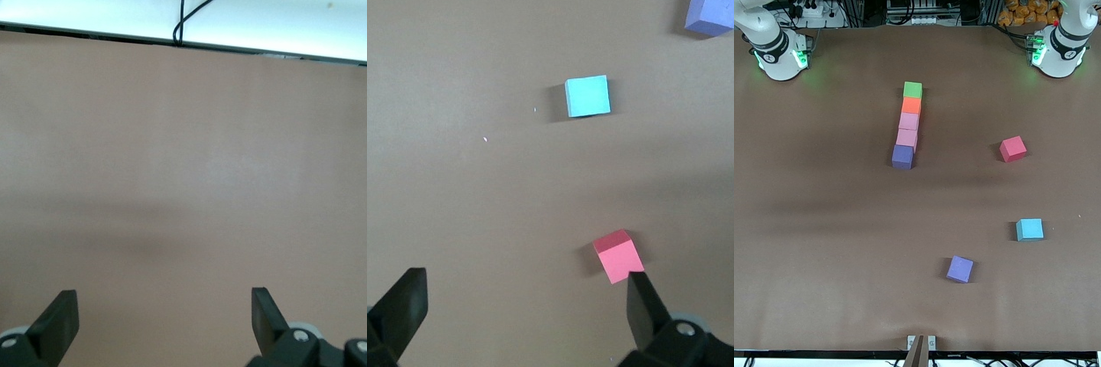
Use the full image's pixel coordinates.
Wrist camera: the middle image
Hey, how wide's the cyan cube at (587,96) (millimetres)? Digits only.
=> 68
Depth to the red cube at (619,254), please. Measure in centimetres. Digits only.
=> 56.7
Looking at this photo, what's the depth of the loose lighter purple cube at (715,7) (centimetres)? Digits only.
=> 52.6
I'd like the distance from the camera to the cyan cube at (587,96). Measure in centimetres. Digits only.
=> 53.6
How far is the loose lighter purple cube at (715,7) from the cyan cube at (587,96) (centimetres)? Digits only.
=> 24.1
